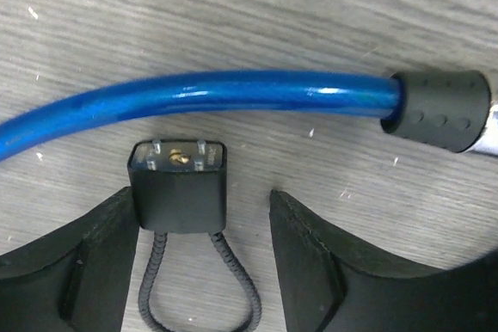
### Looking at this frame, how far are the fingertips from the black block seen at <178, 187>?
That's about 2.3 centimeters.

